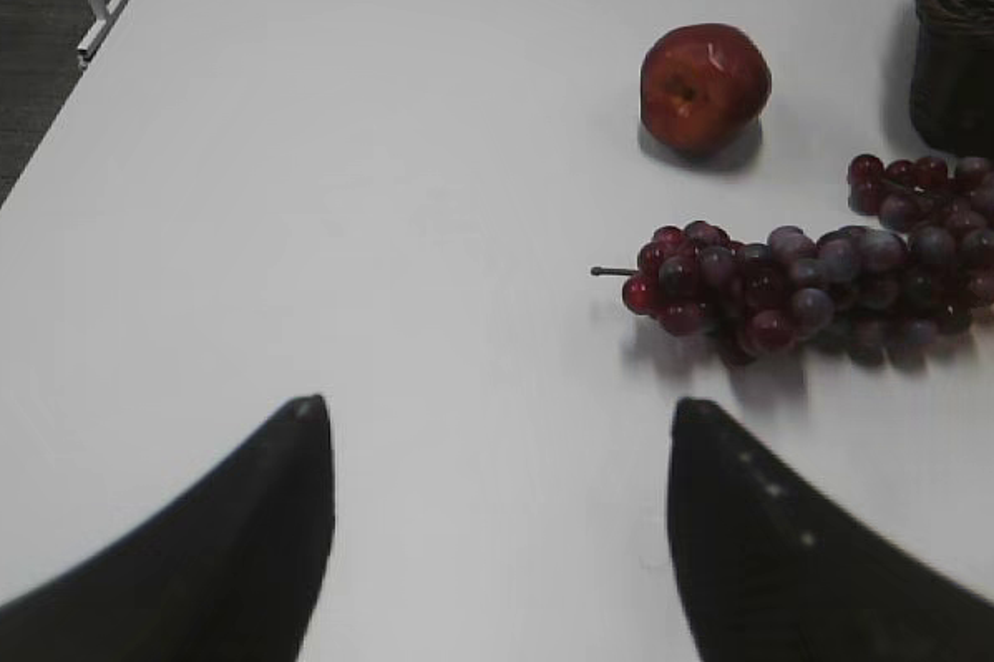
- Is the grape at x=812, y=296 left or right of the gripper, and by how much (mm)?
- right by 145 mm
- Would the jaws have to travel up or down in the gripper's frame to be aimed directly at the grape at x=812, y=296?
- down
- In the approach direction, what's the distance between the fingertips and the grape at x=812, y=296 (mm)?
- 234 mm
